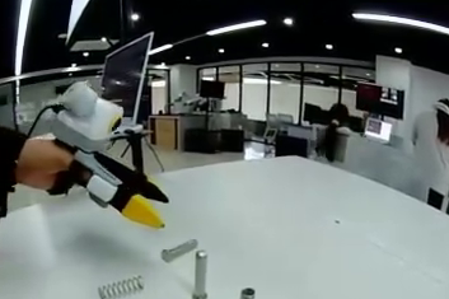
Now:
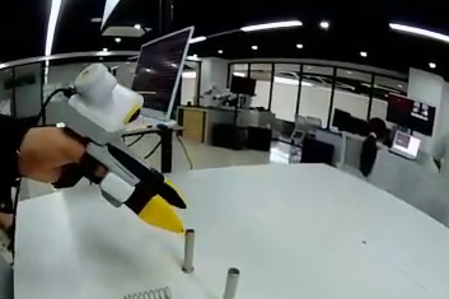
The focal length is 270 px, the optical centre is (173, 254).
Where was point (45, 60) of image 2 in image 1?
[15, 80]
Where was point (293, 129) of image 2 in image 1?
[265, 128]
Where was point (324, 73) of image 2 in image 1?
[292, 69]
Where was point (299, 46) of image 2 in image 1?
[265, 45]
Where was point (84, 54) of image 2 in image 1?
[54, 71]
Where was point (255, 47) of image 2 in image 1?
[221, 50]
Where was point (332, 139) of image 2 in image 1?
[304, 133]
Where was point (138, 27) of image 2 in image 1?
[104, 40]
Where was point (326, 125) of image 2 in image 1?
[297, 120]
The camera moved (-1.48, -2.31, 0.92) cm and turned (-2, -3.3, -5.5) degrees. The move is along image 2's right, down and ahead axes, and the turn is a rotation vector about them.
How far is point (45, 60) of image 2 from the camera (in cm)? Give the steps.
Match in image 1: (15, 80)
Lens distortion: too large to triangulate
Depth by eye ≈ 437.1 cm
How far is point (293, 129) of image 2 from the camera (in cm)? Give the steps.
Match in image 1: (265, 128)
Lens distortion: too large to triangulate
Depth by eye ≈ 484.3 cm
